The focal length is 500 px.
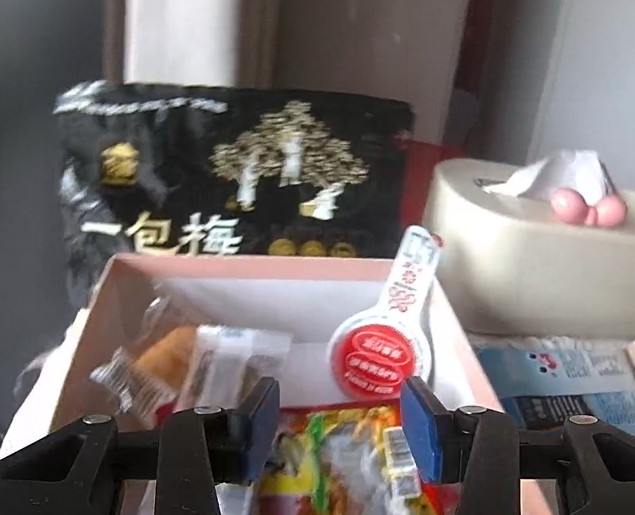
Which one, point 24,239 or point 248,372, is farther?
point 24,239

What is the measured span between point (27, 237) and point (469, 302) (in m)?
0.49

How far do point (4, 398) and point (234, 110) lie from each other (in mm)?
699

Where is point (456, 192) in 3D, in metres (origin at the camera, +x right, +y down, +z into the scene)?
(0.096, -0.045, 0.342)

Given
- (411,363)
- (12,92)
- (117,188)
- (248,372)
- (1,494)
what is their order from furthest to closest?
(12,92)
(117,188)
(411,363)
(248,372)
(1,494)

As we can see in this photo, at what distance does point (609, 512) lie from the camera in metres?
0.06

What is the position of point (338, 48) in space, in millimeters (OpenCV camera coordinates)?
(29, -309, 704)

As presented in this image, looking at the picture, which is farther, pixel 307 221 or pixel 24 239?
pixel 24 239

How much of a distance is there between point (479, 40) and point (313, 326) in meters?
1.00

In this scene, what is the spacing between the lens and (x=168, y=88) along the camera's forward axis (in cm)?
29.2

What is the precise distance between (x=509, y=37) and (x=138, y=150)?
3.067 feet

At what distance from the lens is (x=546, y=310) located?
1.134ft

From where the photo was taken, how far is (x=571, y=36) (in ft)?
2.63

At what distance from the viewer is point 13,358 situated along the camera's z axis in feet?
2.15

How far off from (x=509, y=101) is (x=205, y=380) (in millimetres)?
964

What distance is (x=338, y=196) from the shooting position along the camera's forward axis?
33.4cm

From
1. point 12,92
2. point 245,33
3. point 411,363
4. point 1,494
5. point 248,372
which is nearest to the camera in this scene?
point 1,494

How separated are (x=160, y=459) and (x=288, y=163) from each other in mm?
263

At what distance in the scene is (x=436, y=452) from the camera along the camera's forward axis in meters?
0.10

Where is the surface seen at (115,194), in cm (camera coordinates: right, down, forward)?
(-13.7, -4.3, 32.3)

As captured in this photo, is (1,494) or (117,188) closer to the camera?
(1,494)

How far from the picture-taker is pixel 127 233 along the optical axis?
32.8 centimetres

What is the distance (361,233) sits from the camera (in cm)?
34.1
